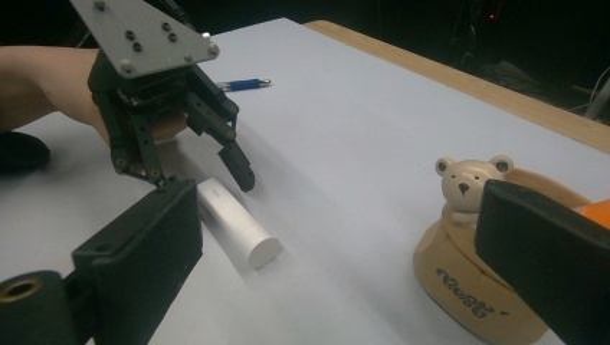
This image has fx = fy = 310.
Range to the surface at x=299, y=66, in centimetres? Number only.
47.6
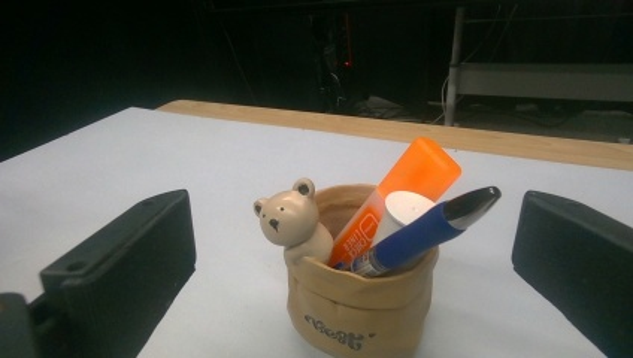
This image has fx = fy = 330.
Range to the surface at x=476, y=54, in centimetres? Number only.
170.3
